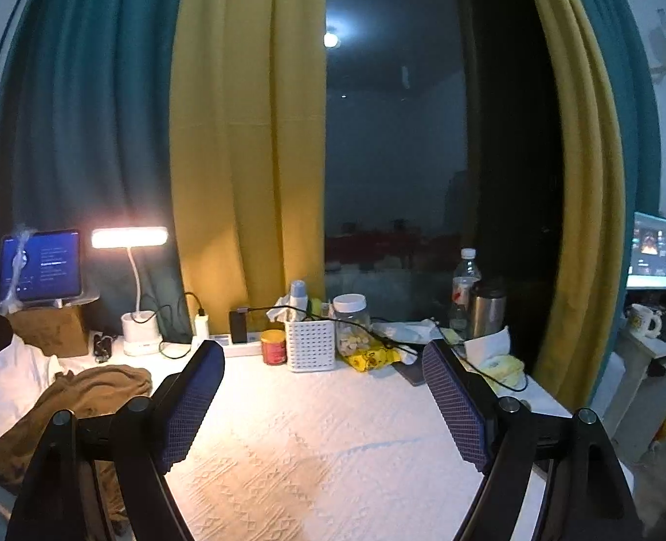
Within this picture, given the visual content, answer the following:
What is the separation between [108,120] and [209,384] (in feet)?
2.098

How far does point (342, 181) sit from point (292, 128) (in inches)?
10.92

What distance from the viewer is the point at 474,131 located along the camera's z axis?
0.924 m

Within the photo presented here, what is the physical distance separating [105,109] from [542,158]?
3.864 feet

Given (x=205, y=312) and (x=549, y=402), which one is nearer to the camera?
(x=549, y=402)

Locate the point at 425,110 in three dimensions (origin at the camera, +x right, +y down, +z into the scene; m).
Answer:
(0.306, -0.518, 0.850)

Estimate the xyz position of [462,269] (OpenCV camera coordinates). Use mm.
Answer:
(299, -1, 651)

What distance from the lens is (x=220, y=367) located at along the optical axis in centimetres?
10.5

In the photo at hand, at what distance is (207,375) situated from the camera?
0.308 feet

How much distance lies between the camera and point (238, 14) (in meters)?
0.450

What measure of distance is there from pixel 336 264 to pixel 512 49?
0.999 metres

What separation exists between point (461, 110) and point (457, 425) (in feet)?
3.728

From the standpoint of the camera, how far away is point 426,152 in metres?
0.882

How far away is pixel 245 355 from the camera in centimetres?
63.6

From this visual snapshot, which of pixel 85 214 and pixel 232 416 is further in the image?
pixel 85 214

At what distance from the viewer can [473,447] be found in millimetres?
68

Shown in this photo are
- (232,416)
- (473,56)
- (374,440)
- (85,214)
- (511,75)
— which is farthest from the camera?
(473,56)

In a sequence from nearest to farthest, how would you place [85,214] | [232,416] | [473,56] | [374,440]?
[374,440] → [232,416] → [85,214] → [473,56]

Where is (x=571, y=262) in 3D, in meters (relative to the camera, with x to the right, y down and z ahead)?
(0.569, -0.012, 0.552)

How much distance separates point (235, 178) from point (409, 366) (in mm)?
523

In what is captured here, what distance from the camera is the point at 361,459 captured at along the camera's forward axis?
361 mm

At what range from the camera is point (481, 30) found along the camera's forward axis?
0.763 metres

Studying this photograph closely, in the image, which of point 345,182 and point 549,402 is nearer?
point 549,402
